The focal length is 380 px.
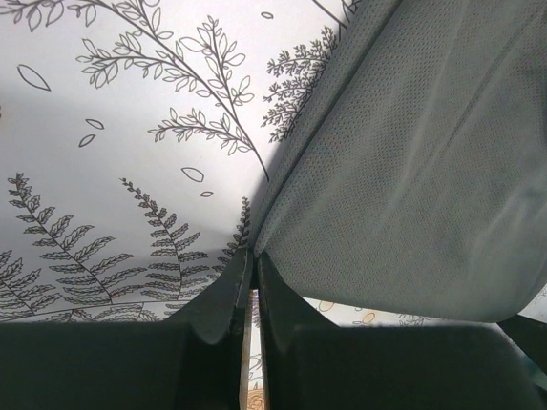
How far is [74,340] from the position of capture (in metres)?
0.031

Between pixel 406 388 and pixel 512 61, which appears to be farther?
pixel 512 61

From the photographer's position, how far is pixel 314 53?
124 millimetres

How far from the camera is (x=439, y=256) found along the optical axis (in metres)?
0.197

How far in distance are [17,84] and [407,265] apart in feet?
0.578

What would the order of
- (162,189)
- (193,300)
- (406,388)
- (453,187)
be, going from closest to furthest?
1. (406,388)
2. (193,300)
3. (162,189)
4. (453,187)

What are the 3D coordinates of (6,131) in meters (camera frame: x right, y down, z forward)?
(-0.070, -0.019, 0.094)

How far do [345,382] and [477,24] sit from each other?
0.155 m

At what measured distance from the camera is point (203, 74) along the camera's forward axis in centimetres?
11.1

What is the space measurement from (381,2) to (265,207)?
0.257 ft

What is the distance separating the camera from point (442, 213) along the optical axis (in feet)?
0.609

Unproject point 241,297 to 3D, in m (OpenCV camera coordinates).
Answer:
(-0.008, 0.023, 0.094)

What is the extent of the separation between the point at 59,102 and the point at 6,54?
1.5 centimetres

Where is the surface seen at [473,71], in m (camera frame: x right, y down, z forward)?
(0.081, -0.054, 0.155)

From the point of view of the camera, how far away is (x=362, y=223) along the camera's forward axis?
0.164 meters

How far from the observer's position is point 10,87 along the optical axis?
0.090 m

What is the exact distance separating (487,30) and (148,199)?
0.141 m

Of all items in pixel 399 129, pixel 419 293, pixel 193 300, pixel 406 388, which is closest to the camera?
pixel 406 388

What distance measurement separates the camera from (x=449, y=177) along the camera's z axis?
0.585 feet

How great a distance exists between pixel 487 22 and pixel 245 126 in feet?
0.331

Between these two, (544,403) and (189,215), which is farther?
(544,403)

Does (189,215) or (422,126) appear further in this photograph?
(422,126)

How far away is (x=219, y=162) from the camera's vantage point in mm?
126
